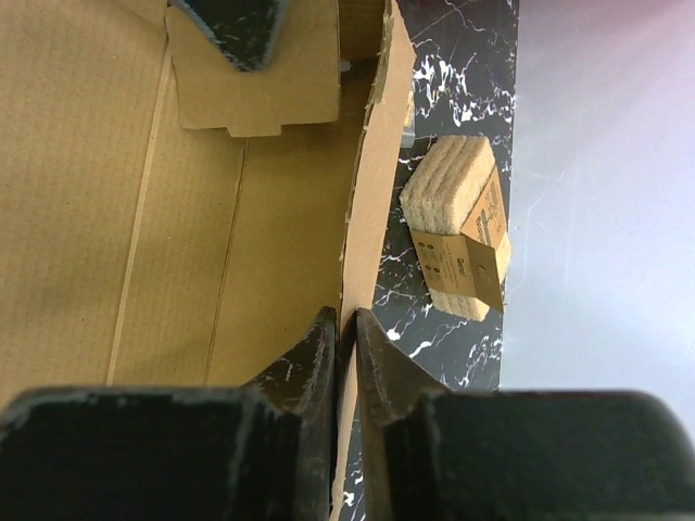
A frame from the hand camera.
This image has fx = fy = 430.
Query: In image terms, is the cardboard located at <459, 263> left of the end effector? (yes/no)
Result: no
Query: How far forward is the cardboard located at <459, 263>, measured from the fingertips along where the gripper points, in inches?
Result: ~6.1 inches
